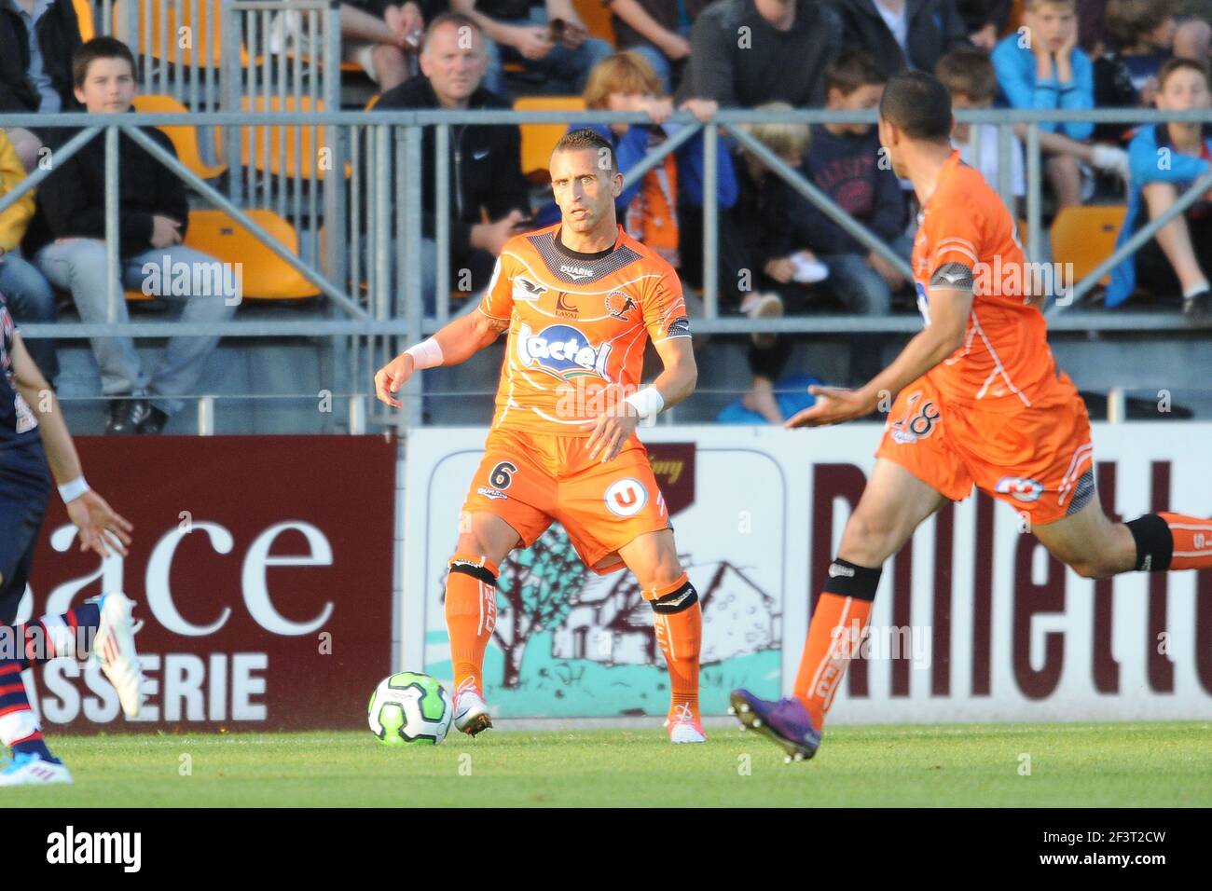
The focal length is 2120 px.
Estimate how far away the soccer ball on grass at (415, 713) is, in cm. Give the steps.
Opposite edges: (367, 708), (453, 708)
Real size ≈ 30.5 cm
Apparent size = 453 - 367 = 86 px
Depth = focal length × real size / apparent size = 2120 × 30.5 / 86 = 751.9 cm
